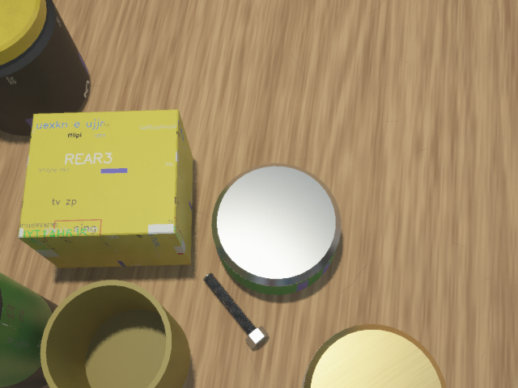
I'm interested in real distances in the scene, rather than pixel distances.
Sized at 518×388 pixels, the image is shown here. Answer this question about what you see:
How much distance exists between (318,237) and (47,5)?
0.762 ft

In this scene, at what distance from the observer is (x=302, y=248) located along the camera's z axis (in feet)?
1.26

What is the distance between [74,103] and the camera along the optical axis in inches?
17.72

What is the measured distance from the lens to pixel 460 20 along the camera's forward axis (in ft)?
1.60

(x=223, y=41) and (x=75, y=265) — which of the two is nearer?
(x=75, y=265)

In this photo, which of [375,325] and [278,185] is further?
[278,185]

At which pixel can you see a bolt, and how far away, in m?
(236, 312), 0.398 m

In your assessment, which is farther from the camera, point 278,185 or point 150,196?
point 278,185

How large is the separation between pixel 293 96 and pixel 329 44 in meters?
0.06

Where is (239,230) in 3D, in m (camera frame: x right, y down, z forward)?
(-0.013, 0.024, 0.391)

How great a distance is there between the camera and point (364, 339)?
0.36 meters

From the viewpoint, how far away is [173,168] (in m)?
0.36

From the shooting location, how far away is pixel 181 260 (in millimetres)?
408

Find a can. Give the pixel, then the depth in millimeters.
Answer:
(276,228), 391 millimeters

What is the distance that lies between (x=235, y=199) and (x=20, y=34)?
0.17 m

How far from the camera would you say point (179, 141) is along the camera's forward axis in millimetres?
379

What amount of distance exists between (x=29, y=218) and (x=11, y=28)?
0.12 m

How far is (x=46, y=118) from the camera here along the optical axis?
38.0 cm

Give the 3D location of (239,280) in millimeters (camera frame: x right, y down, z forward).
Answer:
(-13, 58, 402)
